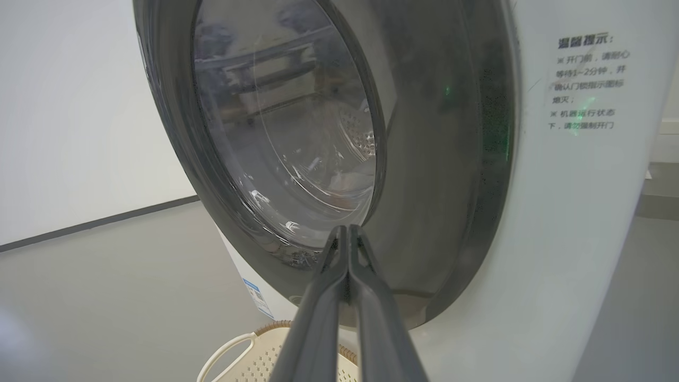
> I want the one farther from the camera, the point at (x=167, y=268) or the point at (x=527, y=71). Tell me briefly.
The farther one is the point at (x=167, y=268).
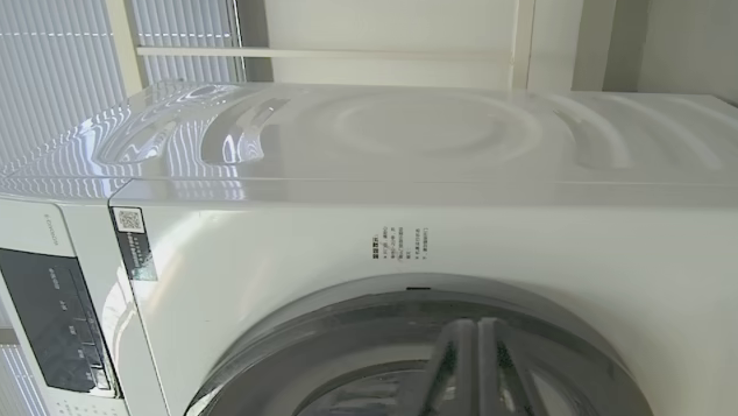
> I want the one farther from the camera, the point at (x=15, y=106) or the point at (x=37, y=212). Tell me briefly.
The farther one is the point at (x=15, y=106).
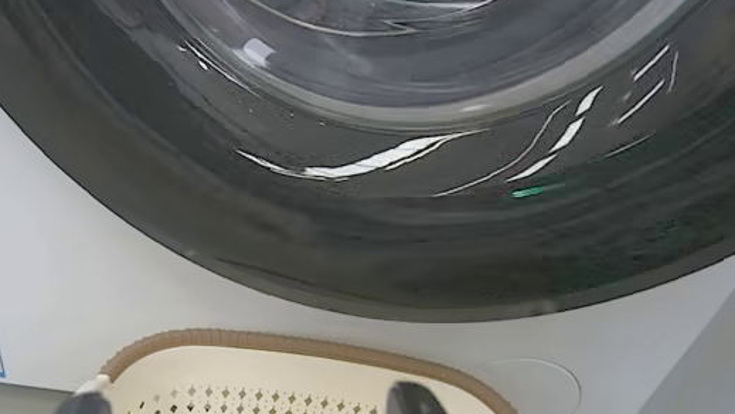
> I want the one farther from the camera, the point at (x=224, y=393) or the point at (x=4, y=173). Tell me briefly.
The farther one is the point at (x=224, y=393).
